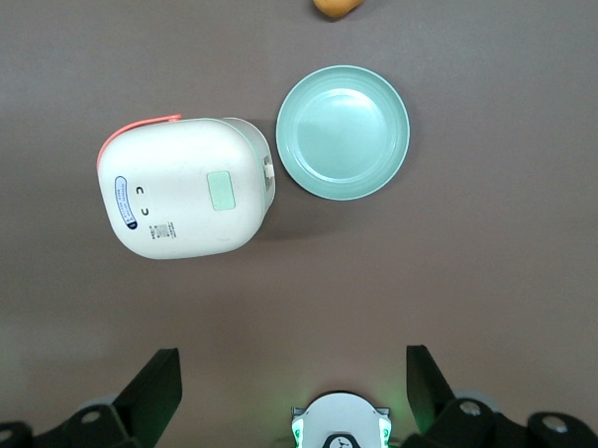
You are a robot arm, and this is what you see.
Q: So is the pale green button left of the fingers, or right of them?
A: left
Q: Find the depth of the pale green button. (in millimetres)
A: approximately 428 millimetres
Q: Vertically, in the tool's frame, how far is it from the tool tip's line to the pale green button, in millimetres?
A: up by 52 millimetres
